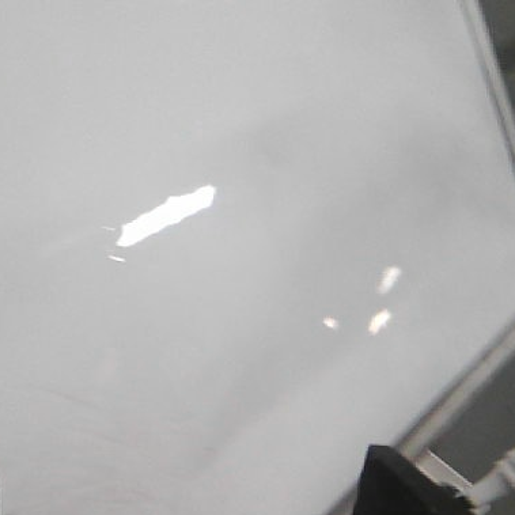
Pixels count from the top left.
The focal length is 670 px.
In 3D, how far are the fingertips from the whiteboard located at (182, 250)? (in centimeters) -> 20 centimetres
